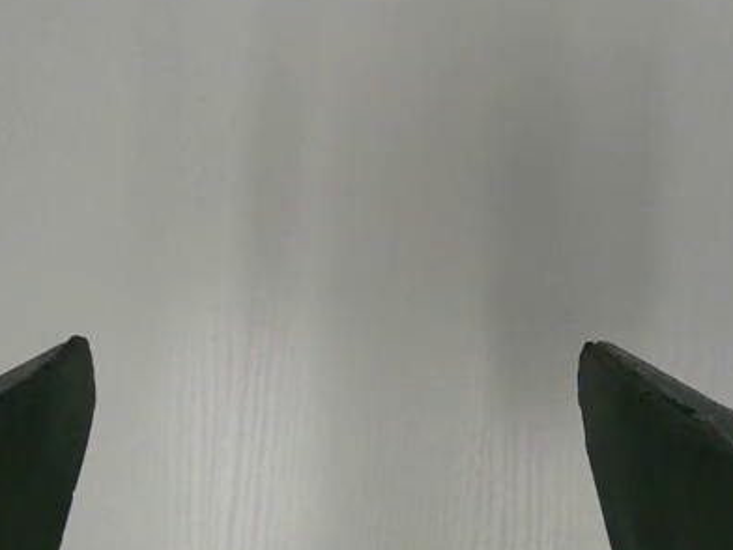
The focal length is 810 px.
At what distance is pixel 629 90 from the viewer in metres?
0.29

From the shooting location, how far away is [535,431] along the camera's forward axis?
29.6 cm

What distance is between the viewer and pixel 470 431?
30.5 cm

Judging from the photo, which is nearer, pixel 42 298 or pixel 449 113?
pixel 449 113

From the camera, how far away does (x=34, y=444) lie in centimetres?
11.9

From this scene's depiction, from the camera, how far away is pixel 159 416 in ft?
1.16

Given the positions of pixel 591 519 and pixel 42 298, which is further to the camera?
pixel 42 298

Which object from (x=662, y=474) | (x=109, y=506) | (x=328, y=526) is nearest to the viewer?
(x=662, y=474)

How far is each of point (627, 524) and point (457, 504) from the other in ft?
0.61

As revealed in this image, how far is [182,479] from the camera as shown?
35.0 centimetres

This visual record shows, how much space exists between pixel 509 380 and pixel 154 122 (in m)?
0.19

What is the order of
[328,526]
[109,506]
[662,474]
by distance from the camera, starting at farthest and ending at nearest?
[109,506] > [328,526] > [662,474]

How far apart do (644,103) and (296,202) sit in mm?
140

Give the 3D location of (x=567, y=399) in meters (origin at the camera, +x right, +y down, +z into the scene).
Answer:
(0.072, 0.044, 0.292)

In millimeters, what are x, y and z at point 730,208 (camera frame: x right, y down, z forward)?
(123, -23, 274)

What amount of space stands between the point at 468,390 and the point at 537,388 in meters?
0.03

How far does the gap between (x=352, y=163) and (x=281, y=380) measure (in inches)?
3.67

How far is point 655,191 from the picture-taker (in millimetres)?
283

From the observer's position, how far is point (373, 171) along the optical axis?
32.2cm

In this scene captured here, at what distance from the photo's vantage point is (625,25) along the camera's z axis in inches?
11.37

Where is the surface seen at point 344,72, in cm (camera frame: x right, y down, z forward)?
(-0.9, -8.3, 32.8)

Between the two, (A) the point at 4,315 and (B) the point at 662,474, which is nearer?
(B) the point at 662,474

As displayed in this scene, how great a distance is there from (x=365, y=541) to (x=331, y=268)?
10.8 cm
